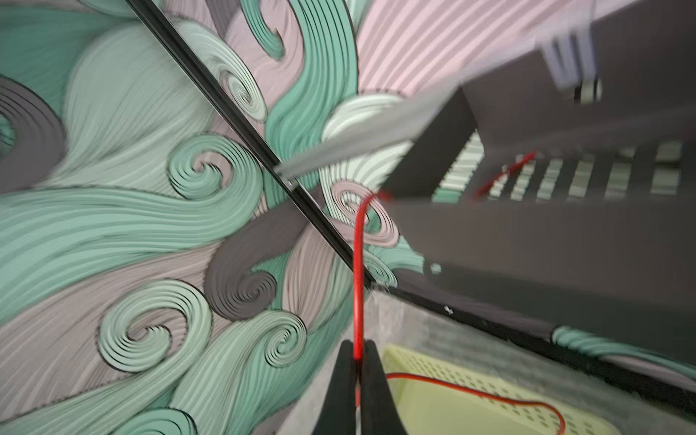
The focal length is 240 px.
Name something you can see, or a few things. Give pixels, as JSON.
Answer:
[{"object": "red cable", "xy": [357, 263]}]

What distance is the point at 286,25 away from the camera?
29.3cm

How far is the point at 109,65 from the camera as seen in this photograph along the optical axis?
1.421ft

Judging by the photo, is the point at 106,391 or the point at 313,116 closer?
the point at 313,116

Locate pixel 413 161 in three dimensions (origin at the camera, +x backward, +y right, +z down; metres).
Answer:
(-0.146, 0.034, -0.030)

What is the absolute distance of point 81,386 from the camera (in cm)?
41.5

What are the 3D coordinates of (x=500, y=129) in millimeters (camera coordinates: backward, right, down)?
(-180, 105, -58)

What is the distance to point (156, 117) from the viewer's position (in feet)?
1.541

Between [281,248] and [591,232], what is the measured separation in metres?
0.606

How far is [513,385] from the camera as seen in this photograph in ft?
0.939

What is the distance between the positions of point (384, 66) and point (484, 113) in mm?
121

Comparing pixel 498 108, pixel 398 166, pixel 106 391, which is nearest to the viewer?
pixel 398 166

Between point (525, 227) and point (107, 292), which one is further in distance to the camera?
point (107, 292)

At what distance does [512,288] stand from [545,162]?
0.325ft

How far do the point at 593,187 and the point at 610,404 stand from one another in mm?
324

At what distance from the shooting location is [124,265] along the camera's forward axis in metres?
0.445

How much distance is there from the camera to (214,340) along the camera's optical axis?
52.6 centimetres

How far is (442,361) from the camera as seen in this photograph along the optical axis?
1.146 feet
